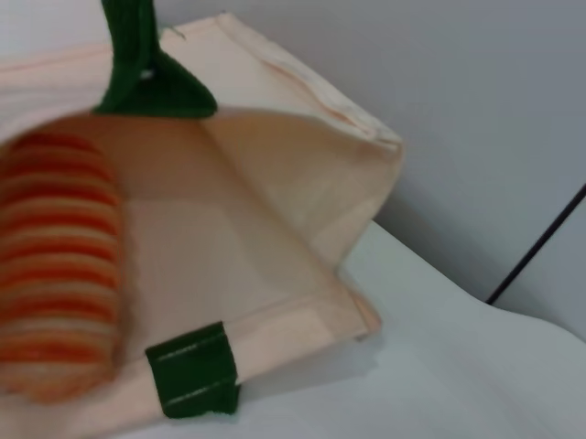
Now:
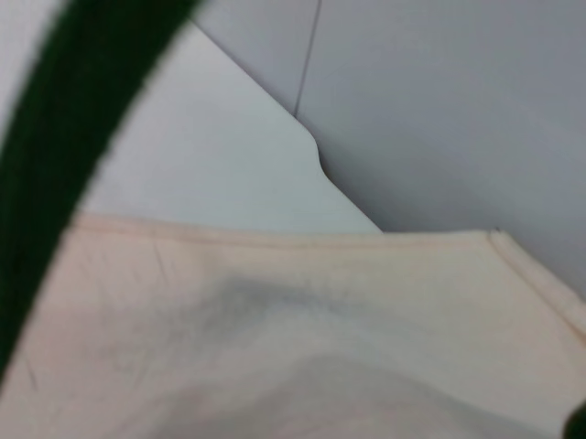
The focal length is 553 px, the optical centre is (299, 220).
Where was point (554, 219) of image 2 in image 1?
[337, 44]
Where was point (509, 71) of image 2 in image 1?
out of view
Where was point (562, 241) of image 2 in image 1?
[347, 65]
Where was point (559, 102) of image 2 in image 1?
out of view
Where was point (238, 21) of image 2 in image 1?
out of view
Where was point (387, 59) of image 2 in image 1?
out of view
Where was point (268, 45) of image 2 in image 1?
out of view
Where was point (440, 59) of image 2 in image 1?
out of view
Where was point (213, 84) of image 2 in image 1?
out of view
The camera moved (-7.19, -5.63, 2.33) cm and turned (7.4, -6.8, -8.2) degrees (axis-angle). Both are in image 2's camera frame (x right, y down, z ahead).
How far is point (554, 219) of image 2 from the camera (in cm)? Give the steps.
In image 1: (337, 44)
Lens distortion: small
Corrected for the turn = (337, 44) rotated by (-7.4, 6.8, 8.2) degrees = (421, 129)
Parallax in x = 421 - 554 = -133 px
Pixels from centre = 421 - 299 = 122 px
Depth = (focal length × move right - pixels from centre × move ahead) / parallax = (553 × (-7.19) - 122 × 2.33) / (-133) = (-3976.07 - 284.26) / (-133) = -4260.33 / (-133) = 32.0 cm
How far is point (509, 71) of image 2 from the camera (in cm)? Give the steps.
In image 1: out of view, so can't triangulate
Estimated depth ≈ 32.2 cm
